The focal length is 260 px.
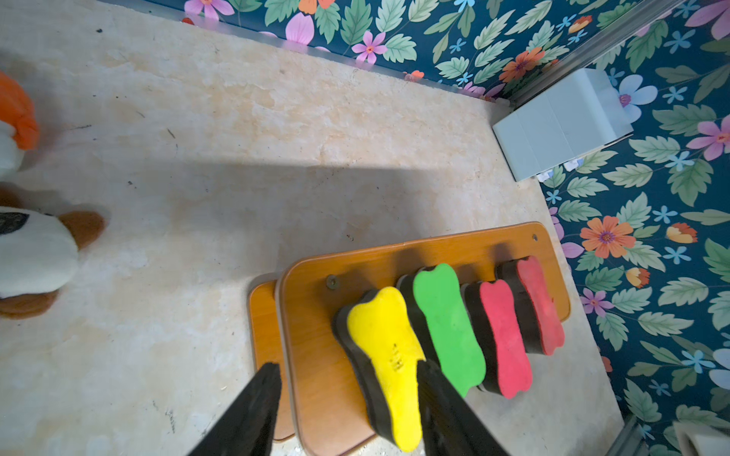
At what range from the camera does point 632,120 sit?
0.531 m

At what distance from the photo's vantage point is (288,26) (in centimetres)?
37.2

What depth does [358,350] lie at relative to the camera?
0.129 metres

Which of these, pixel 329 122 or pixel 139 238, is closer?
pixel 139 238

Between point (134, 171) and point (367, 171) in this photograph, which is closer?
point (134, 171)

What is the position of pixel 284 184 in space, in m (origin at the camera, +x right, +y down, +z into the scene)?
(-0.083, -0.051, 0.309)

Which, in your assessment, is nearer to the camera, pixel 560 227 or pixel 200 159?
pixel 200 159

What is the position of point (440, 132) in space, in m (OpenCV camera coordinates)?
(0.170, -0.176, 0.493)

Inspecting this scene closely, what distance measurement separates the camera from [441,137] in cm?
48.8

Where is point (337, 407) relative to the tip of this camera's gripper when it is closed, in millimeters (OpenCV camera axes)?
(-8, 37, 38)

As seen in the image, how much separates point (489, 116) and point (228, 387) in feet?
2.280

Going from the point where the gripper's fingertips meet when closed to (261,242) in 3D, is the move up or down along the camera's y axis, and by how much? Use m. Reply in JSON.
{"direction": "up", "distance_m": 0.037}

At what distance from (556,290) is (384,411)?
238 mm

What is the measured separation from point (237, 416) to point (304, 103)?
0.360 m

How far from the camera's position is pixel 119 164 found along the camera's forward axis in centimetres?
23.6

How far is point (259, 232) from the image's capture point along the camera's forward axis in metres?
0.280

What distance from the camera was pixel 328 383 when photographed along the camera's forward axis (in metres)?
0.134

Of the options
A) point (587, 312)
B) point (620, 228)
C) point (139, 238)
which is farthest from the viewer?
point (587, 312)

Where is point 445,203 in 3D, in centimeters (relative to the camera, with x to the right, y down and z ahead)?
(16.2, -4.3, 44.5)

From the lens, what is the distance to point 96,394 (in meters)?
0.192

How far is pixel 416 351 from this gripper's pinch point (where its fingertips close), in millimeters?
56

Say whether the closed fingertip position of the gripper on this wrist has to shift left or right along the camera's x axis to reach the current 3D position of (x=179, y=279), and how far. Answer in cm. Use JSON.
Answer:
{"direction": "left", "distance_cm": 16.0}

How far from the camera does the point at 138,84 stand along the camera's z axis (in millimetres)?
262

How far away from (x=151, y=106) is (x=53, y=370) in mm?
229

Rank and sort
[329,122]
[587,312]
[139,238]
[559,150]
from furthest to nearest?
[587,312], [559,150], [329,122], [139,238]

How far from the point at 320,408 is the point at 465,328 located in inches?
3.86

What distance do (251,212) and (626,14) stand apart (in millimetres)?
796
